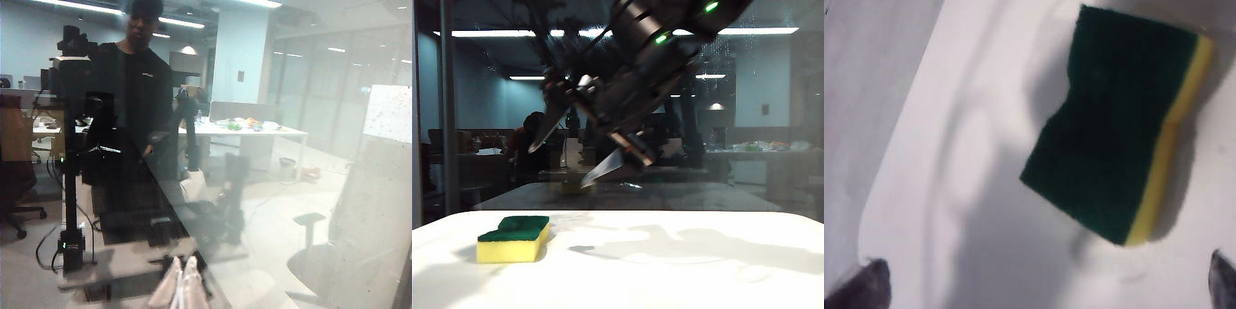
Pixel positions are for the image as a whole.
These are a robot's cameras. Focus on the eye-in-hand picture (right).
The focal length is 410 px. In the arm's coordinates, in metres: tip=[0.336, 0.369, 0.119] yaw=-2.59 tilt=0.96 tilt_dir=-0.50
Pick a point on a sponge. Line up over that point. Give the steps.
Sponge: at (1116, 121)
Going straight down, the gripper lands at: (1219, 231)
Offset right in the picture ~ -0.040 m
Offset up in the picture ~ 0.049 m
Picture right, in the arm's axes = (cos(yaw), sin(yaw)) = (cos(-2.59), sin(-2.59)) = (-0.852, -0.524)
Picture up, in the arm's axes = (-sin(yaw), cos(yaw)) = (0.524, -0.852)
Move = offset right * picture right + offset up * picture up = -0.040 * (-0.852, -0.524) + 0.049 * (0.524, -0.852) = (0.060, -0.021) m
Target = tip + move = (0.336, 0.369) + (0.060, -0.021) = (0.396, 0.348) m
Length of the move = sqrt(0.060**2 + (-0.021)**2) = 0.064 m
Lined up already (within 0.02 m)? 0.064 >= 0.02, so no
